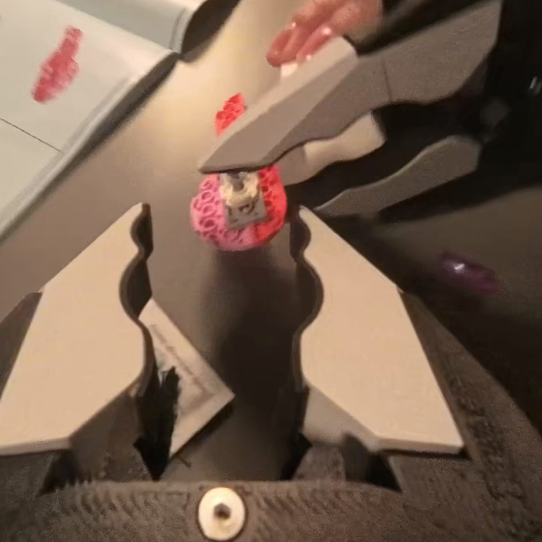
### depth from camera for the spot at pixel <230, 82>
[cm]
22.6

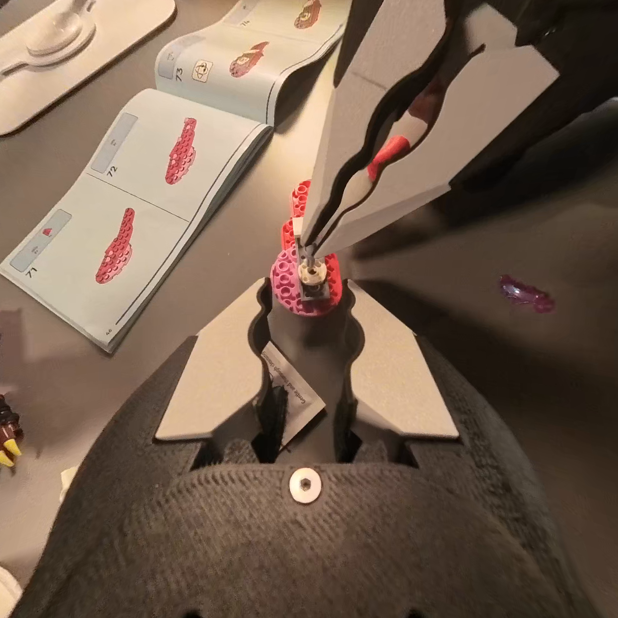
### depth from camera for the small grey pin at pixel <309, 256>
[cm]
13.4

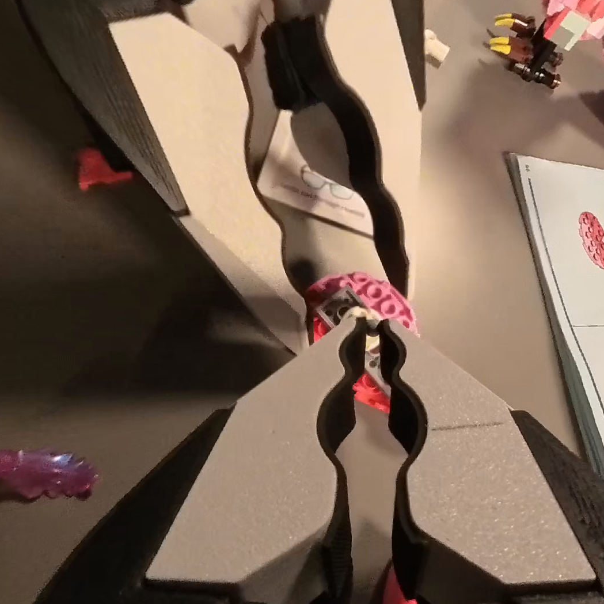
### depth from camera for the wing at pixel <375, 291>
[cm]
17.3

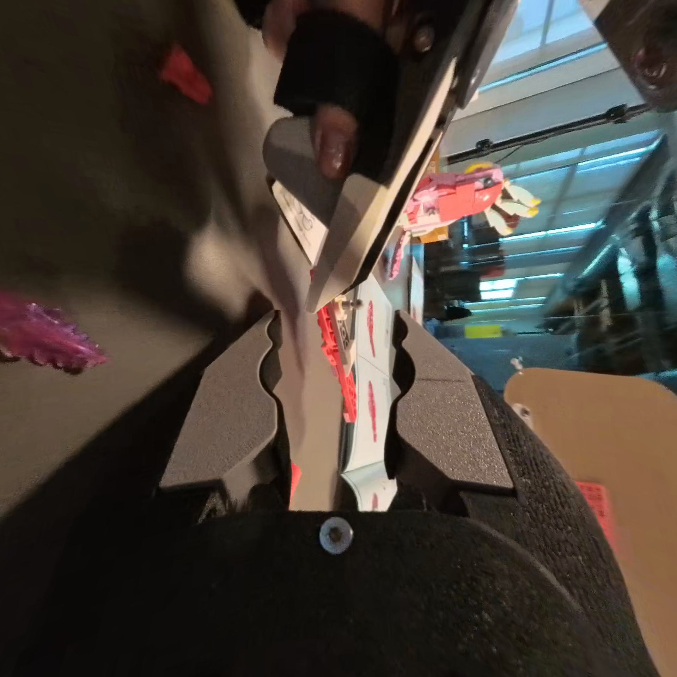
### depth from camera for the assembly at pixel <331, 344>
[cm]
15.2

